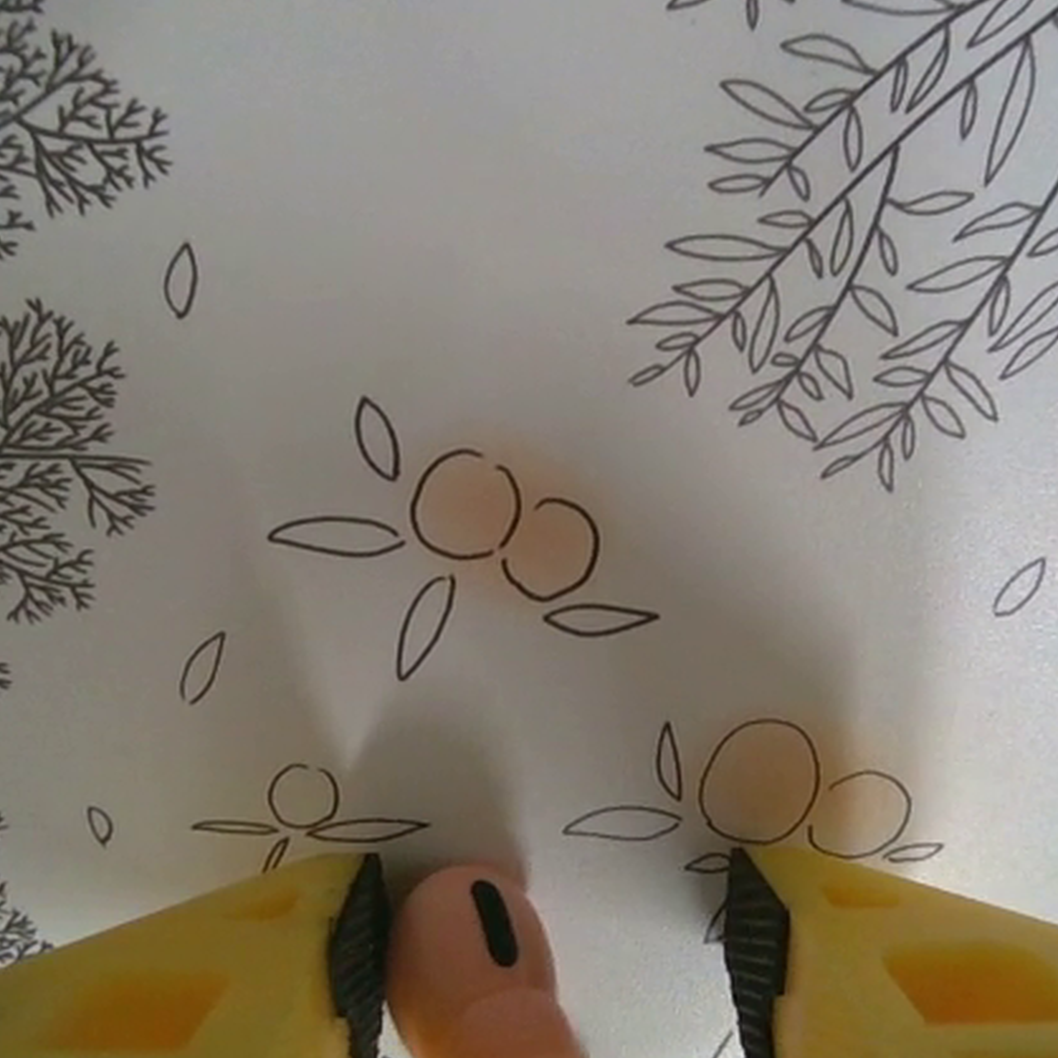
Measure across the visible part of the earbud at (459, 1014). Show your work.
Real span ≈ 1.5 cm
Endpoints: (399, 1034), (556, 984)
Span in pixels = √((556 - 399)² + (1034 - 984)²) = 165 px
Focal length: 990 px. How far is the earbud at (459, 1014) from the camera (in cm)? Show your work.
Distance = focal length × real span / span in pixels = 990 × 1.5 / 165 = 9.0 cm
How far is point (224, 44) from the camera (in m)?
0.07
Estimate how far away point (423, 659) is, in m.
0.09
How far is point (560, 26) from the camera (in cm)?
7.3
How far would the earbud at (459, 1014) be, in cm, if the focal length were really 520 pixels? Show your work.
Distance = focal length × real span / span in pixels = 520 × 1.5 / 165 = 4.7 cm
